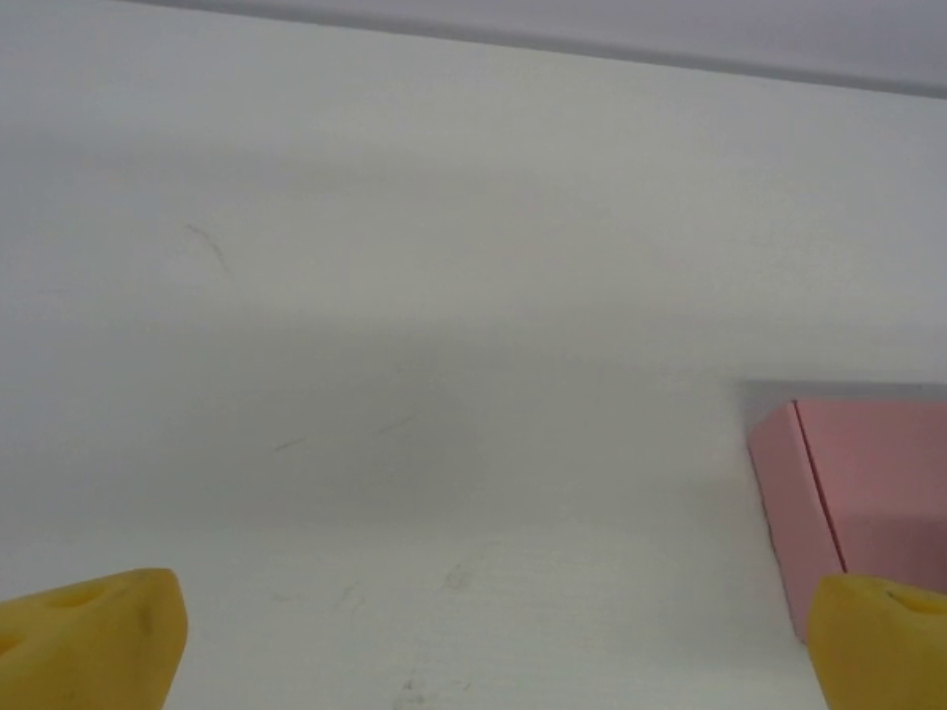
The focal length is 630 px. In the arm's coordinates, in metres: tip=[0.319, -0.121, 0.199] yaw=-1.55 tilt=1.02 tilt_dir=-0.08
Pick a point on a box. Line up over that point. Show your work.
Box: at (876, 486)
Spot straight below the gripper: (423, 695)
Error right in the picture ≈ 0.179 m
Error up in the picture ≈ 0.073 m
Picture right, in the arm's axes = (cos(yaw), sin(yaw)) = (cos(-1.55), sin(-1.55)) = (0.021, -1.000)
Picture up, in the arm's axes = (-sin(yaw), cos(yaw)) = (1.000, 0.021)
Move = error right × picture right + error up × picture up = 0.179 × (0.021, -1.000) + 0.073 × (1.000, 0.021) = (0.077, -0.177) m
Goal = tip + move = (0.319, -0.121) + (0.077, -0.177) = (0.396, -0.298) m
Length of the move = √(0.077² + (-0.177)²) = 0.193 m
Already lined up (within 0.02 m)? 0.193 ≥ 0.02, so no
